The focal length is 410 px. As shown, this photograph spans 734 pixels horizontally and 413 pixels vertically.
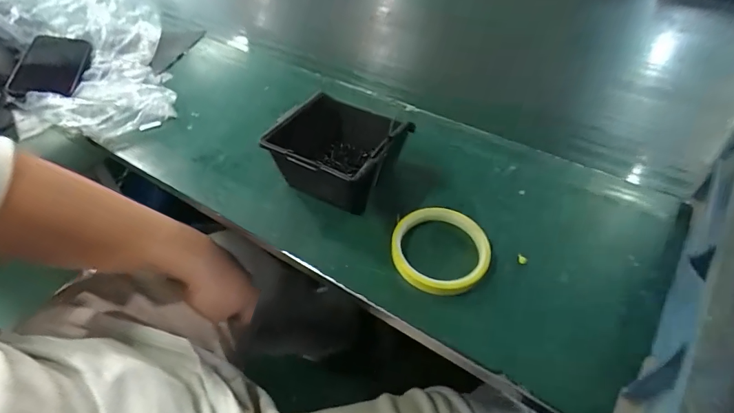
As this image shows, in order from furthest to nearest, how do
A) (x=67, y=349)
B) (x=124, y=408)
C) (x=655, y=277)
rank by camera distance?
(x=655, y=277) → (x=67, y=349) → (x=124, y=408)

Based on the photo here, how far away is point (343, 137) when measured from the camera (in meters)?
0.485

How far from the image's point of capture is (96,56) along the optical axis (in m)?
0.641

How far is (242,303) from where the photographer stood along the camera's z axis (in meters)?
0.482

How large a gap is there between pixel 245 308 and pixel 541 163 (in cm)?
39.6

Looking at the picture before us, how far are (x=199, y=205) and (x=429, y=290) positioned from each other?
0.261 meters

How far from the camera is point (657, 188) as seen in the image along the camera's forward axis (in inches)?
17.81

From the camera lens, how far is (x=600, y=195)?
44.0cm

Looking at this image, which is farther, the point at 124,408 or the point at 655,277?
the point at 655,277

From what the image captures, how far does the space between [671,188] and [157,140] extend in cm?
62.0

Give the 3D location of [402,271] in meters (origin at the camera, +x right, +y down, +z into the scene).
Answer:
(0.032, 0.058, 0.361)

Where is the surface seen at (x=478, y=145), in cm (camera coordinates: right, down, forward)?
(13.7, -7.4, 49.5)

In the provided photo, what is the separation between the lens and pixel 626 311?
1.152ft

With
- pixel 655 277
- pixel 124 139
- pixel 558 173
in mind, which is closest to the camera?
pixel 655 277

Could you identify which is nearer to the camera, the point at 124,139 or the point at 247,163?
the point at 247,163

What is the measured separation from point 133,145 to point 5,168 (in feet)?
0.615

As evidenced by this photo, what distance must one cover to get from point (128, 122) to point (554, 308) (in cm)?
53.4

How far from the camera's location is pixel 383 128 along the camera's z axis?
1.533 feet

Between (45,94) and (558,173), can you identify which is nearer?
(558,173)

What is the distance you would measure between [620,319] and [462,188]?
183mm

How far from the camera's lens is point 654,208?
1.415ft

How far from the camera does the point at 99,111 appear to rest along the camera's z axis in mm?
571

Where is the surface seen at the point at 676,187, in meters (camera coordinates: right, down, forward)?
(0.345, -0.021, 0.452)
